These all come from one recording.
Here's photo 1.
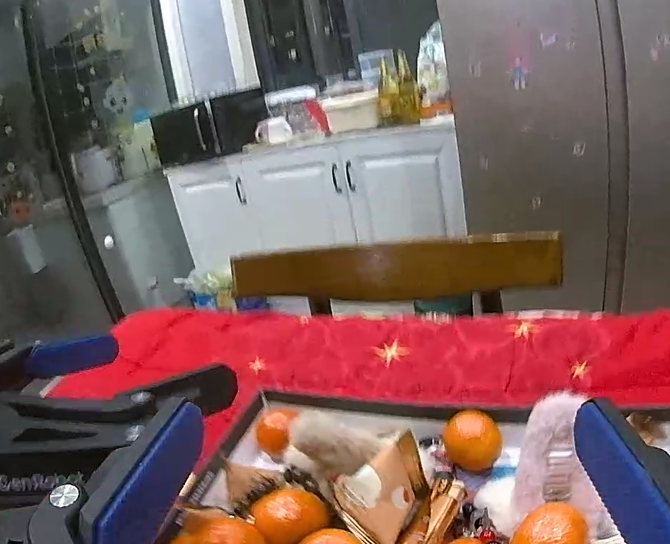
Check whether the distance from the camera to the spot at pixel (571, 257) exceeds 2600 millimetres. no
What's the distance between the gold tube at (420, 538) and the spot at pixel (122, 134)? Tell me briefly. Looks like 2067 millimetres.
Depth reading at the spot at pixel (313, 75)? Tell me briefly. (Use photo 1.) Maybe 1927 millimetres.
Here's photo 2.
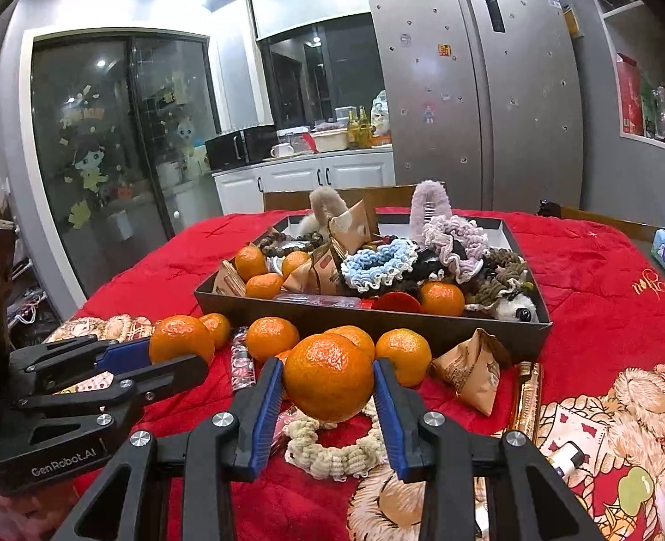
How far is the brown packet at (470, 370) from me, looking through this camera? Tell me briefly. 145 millimetres.
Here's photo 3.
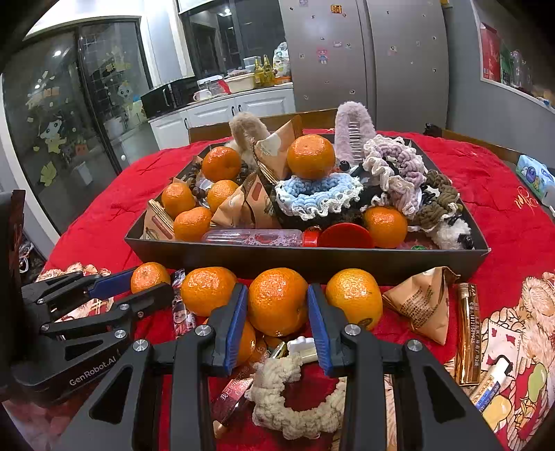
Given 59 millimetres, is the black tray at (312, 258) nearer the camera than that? no
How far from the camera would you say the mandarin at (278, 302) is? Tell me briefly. Close to 105 millimetres.
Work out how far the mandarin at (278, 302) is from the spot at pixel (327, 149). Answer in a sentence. The distance is about 117 millimetres.
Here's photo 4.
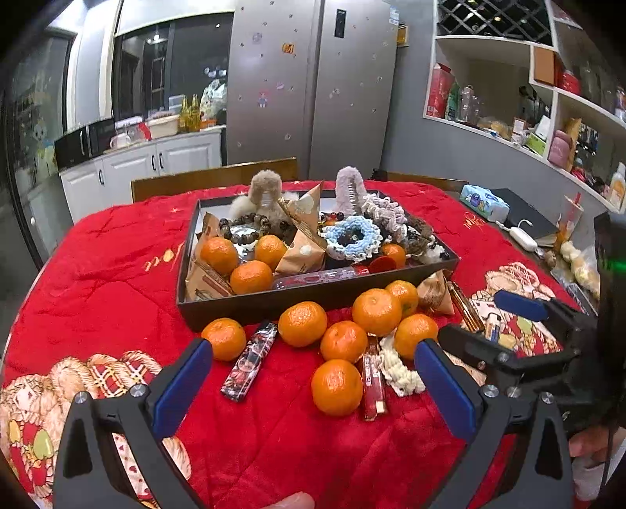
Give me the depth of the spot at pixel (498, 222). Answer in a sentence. I'd estimate 487 millimetres.
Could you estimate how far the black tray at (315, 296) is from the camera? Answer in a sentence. It's 212 millimetres away.
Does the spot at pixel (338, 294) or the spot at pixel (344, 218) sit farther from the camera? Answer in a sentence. The spot at pixel (344, 218) is farther.
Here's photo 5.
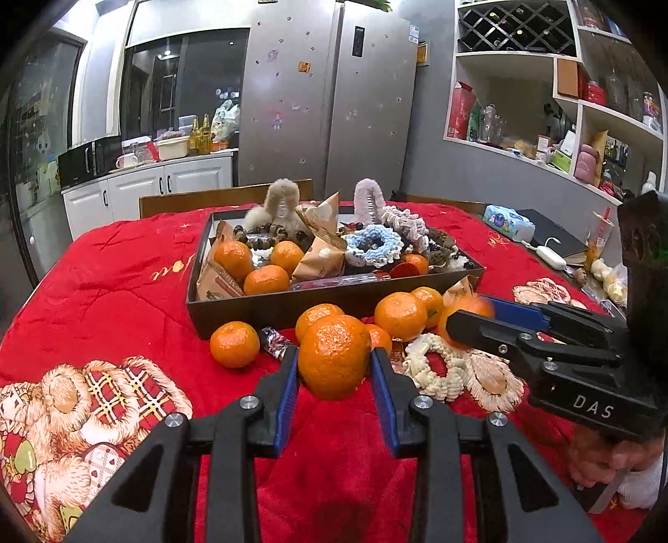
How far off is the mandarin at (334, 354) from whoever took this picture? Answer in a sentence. I'd estimate 101 millimetres.
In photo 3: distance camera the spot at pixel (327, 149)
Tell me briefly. 151 millimetres.
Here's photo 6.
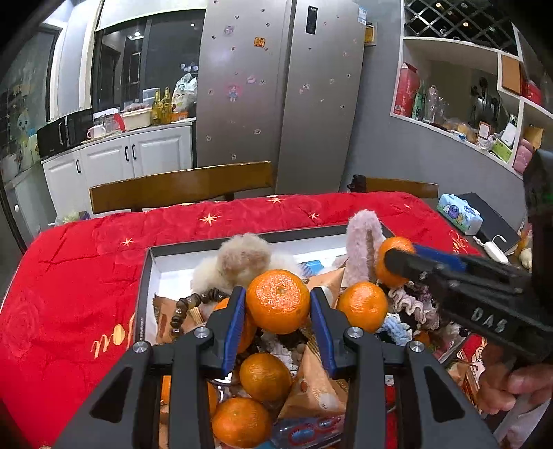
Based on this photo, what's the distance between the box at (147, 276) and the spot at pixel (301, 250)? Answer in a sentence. I'd say 179 millimetres.
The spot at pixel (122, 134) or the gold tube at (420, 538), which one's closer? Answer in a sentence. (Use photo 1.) The nearer one is the gold tube at (420, 538).
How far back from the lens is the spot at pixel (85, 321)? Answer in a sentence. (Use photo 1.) That's 1657 millimetres.
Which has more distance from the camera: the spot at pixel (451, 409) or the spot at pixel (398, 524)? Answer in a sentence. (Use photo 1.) That's the spot at pixel (451, 409).
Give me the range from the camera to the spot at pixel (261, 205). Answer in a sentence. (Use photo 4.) Its depth is about 286 millimetres.
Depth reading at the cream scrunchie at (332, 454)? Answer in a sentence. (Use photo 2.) That's 127 millimetres.
